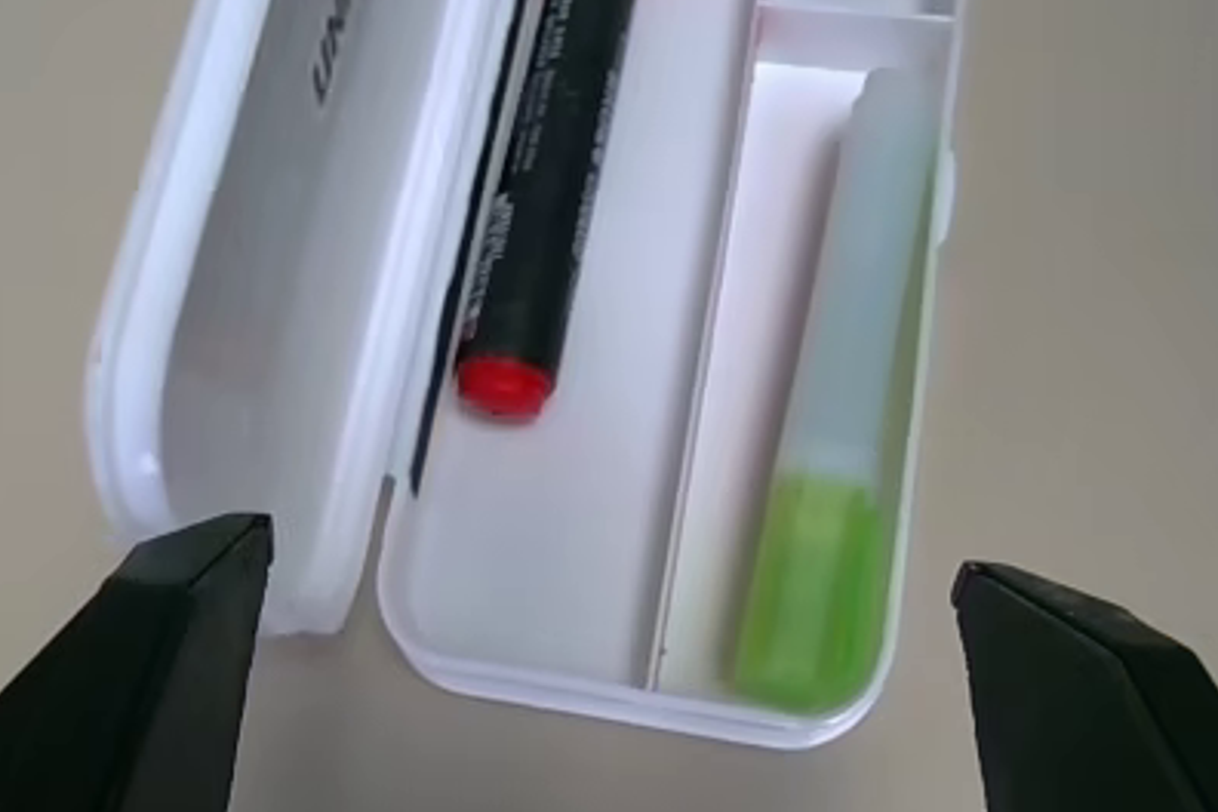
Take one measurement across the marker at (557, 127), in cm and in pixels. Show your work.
True size ≈ 1.7 cm
Edges: (516, 118), (606, 138)
Size in the image = sqrt((606 - 516)^2 + (138 - 118)^2) = 92 px
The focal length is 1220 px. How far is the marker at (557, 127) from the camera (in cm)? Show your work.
Distance from the camera = focal length * true size / size in the image = 1220 * 1.7 / 92 = 22.5 cm
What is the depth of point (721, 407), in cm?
22.2
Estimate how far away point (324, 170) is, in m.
0.177
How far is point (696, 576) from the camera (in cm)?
21.4
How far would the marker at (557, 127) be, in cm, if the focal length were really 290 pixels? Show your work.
Distance from the camera = focal length * true size / size in the image = 290 * 1.7 / 92 = 5.4 cm
